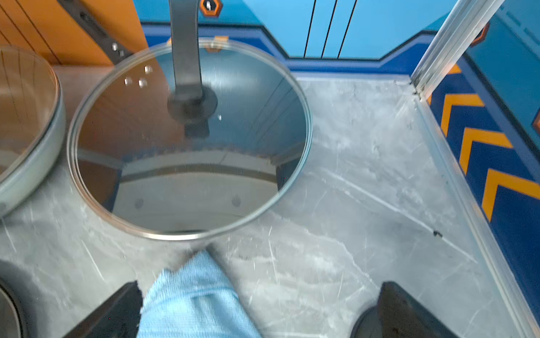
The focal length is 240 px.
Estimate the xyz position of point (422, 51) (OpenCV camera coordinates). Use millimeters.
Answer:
(319, -233, 515)

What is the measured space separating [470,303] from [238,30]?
531 mm

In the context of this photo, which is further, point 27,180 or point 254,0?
point 254,0

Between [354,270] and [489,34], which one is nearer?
[354,270]

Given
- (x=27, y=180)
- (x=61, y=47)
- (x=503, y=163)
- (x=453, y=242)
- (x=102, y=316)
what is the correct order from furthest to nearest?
1. (x=61, y=47)
2. (x=503, y=163)
3. (x=453, y=242)
4. (x=27, y=180)
5. (x=102, y=316)

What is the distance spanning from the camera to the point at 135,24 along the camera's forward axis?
17.36 inches

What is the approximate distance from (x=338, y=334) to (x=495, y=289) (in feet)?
0.711

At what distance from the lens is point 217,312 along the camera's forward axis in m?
0.268

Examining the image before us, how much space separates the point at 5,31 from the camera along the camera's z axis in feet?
1.434

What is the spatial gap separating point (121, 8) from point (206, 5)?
0.502ft

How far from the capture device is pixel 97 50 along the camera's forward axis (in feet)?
1.565

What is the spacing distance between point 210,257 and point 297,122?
8.07 inches

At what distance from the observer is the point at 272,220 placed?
1.155 ft

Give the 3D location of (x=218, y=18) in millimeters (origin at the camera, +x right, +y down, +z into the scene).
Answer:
(-97, -264, 439)

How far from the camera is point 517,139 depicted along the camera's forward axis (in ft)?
1.248

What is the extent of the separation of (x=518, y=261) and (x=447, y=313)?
0.170 meters

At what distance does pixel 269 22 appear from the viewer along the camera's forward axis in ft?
1.480

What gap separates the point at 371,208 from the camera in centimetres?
37.3

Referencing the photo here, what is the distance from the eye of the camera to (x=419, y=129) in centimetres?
45.9

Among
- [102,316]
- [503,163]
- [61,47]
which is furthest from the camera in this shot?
[61,47]

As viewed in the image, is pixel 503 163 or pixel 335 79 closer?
pixel 503 163

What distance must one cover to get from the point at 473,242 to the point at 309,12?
0.430 meters

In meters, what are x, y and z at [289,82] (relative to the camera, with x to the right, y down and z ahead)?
(0.029, -0.123, 0.367)
